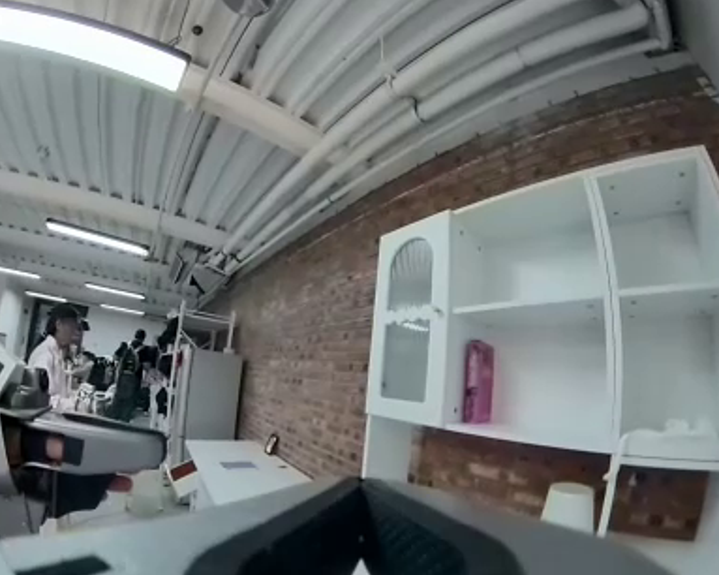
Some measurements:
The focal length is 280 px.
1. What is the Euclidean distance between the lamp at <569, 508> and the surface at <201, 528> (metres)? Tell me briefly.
I get 0.78m.
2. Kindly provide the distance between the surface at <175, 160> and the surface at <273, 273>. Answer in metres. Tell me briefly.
About 1.27m, straight-line.
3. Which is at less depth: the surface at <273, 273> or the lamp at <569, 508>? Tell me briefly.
The lamp at <569, 508>, I think.
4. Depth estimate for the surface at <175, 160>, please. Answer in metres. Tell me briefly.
Roughly 1.77m.
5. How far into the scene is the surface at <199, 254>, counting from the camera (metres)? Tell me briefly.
Close to 3.50m.
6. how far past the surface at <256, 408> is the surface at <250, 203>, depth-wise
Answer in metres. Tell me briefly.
by 0.47m
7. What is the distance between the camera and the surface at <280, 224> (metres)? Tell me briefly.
I'd say 2.21m.
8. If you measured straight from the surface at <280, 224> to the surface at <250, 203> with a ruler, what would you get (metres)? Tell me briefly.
~0.70m
